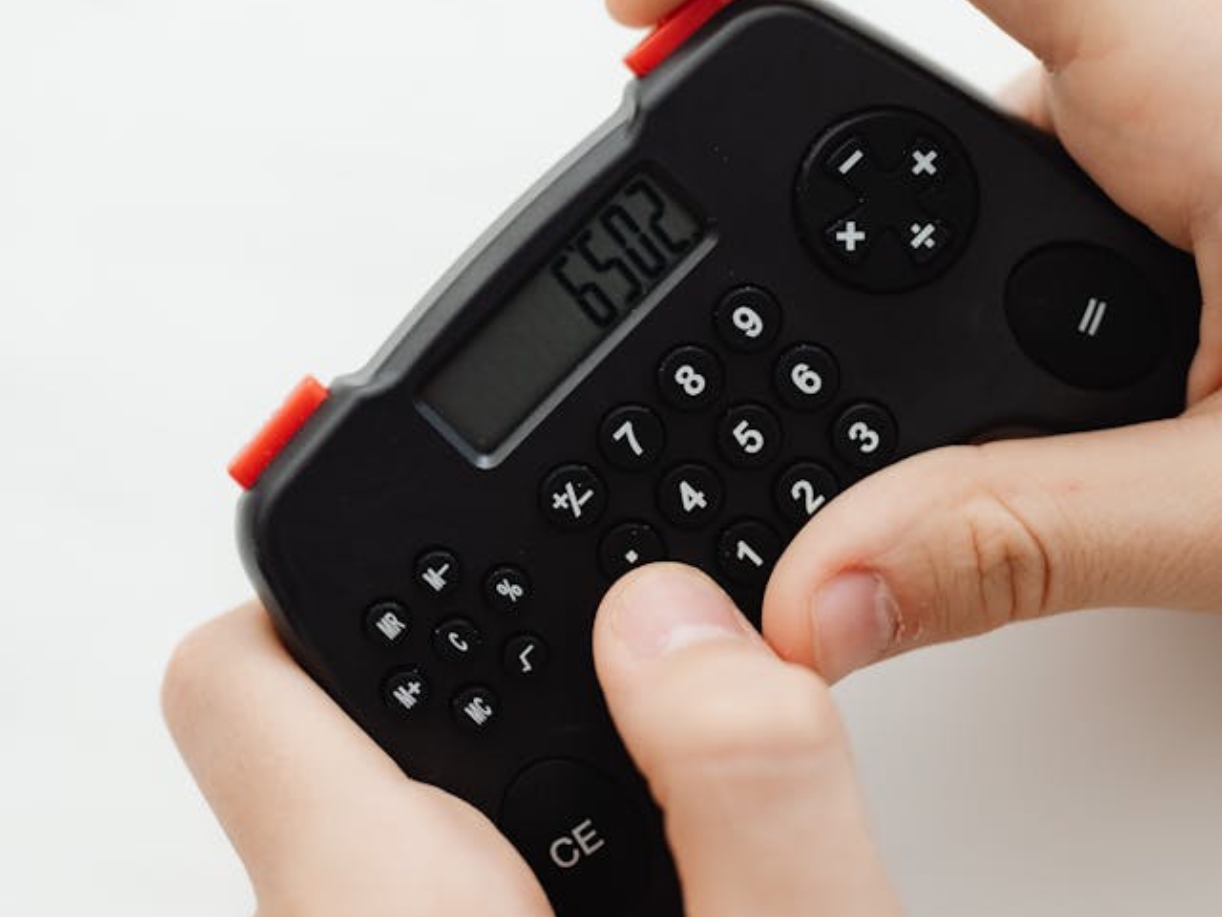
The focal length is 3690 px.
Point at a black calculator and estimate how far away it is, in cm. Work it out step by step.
Location: (678, 405)
Opposite edges: (335, 698), (1014, 123)
Size in the image = sqrt((1014 - 335)**2 + (698 - 123)**2) = 890 px
Actual size ~ 9.8 cm
Distance = focal length * actual size / size in the image = 3690 * 9.8 / 890 = 40.6 cm
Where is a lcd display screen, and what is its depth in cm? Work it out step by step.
Location: (566, 308)
Opposite edges: (449, 426), (678, 197)
Size in the image = sqrt((678 - 449)**2 + (426 - 197)**2) = 324 px
Actual size ~ 3.6 cm
Distance = focal length * actual size / size in the image = 3690 * 3.6 / 324 = 41.0 cm
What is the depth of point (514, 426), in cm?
40.7
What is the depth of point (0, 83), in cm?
47.8
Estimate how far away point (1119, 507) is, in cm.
40.3
